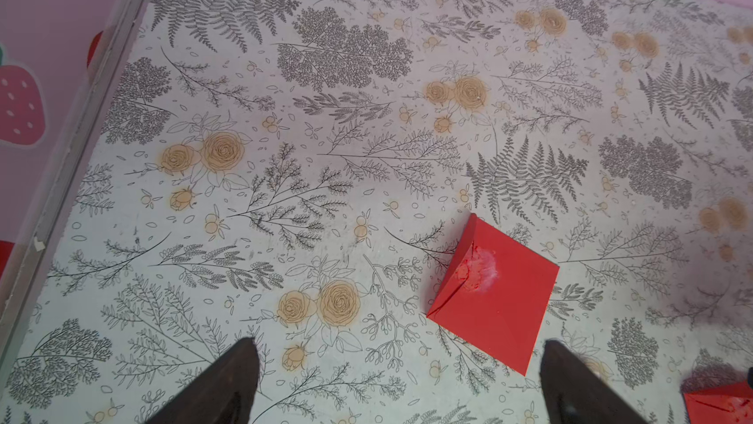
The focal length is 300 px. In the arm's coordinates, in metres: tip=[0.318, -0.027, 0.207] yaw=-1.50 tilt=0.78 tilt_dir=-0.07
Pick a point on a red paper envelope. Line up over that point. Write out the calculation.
Red paper envelope: pixel (729, 410)
Spot straight below the gripper: (378, 305)
Offset right in the image ≈ 0.339 m
Offset up in the image ≈ -0.090 m
Image right, in the arm's axes = (cos(yaw), sin(yaw)) = (cos(-1.50), sin(-1.50)) = (0.071, -0.997)
Image up, in the arm's axes = (-sin(yaw), cos(yaw)) = (0.997, 0.071)
Move = offset right × image right + offset up × image up = 0.339 × (0.071, -0.997) + (-0.090) × (0.997, 0.071) = (-0.066, -0.344) m
New position = tip + move = (0.318, -0.027) + (-0.066, -0.344) = (0.252, -0.371) m
Distance to move = √((-0.066)² + (-0.344)²) = 0.350 m
Lined up before the move (within 0.02 m)? 0.350 ≥ 0.02, so no
